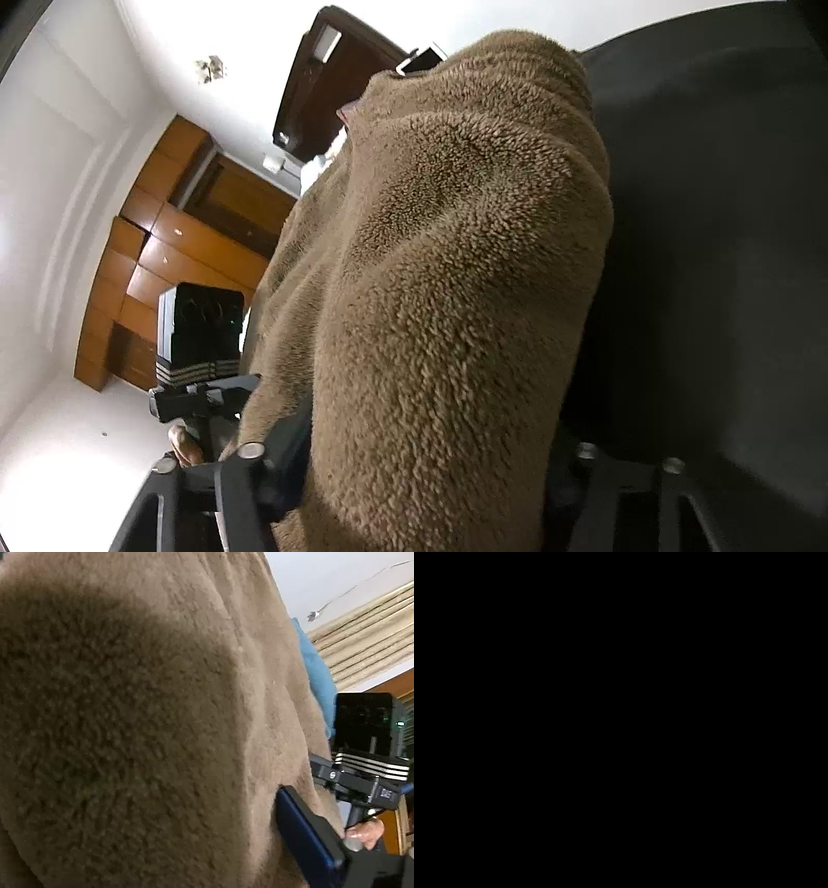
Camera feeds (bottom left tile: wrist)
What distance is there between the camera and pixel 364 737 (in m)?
0.213

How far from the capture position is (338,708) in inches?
9.64

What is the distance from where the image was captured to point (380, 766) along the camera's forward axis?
0.185 m

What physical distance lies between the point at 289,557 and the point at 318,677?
69.7cm

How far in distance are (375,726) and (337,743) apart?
46 mm

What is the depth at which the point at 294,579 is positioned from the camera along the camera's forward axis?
1.021 meters

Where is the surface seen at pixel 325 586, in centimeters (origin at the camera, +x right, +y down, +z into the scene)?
(59.6, -63.1, 107.6)

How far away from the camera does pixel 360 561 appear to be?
927 millimetres

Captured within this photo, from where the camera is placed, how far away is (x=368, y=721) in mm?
210

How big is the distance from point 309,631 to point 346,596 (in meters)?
0.317

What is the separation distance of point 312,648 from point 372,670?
949mm

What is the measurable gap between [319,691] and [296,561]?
73.9 centimetres

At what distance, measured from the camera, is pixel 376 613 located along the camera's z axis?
116.4 centimetres

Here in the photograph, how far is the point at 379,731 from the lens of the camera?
19.8 centimetres

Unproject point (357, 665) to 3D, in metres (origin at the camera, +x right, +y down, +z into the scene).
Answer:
(0.835, -0.283, 1.260)

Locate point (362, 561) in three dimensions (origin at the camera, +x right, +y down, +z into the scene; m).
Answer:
(0.773, -0.724, 0.929)

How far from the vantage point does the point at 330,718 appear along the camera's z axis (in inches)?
20.04
